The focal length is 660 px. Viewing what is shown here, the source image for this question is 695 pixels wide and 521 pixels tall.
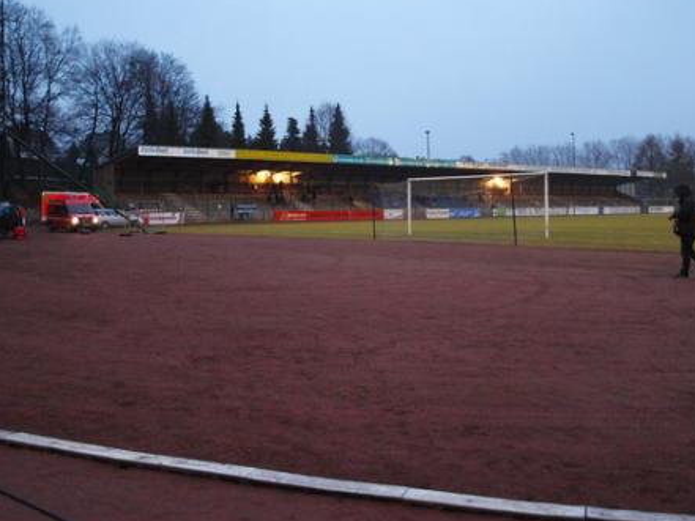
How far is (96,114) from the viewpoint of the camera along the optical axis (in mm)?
73899

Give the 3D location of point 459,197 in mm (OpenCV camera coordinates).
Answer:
(10184, -5725, 58821)

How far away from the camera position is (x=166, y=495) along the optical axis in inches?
157

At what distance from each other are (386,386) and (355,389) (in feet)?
0.98

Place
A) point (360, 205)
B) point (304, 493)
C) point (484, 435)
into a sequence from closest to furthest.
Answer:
1. point (304, 493)
2. point (484, 435)
3. point (360, 205)

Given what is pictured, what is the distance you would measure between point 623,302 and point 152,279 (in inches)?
389

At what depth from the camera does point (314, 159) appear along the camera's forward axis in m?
66.4

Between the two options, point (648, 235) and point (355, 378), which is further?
point (648, 235)

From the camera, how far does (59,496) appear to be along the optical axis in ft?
13.2

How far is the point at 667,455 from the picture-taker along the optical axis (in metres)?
4.30

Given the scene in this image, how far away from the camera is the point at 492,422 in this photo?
5086 millimetres

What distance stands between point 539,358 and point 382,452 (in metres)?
3.07

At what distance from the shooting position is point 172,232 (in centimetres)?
4229

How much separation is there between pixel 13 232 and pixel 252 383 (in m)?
30.2

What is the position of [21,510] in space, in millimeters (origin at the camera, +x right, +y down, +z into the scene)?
(-1805, 1390, 3853)

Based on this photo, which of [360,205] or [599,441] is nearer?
[599,441]

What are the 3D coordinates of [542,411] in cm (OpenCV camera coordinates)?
(160, 123, 530)

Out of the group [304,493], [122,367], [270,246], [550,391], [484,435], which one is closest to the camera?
[304,493]

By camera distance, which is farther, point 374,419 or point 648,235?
point 648,235

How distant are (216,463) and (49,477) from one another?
1011 millimetres

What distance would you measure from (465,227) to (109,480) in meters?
39.1

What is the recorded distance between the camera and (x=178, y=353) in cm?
777

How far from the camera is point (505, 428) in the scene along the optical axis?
4941mm
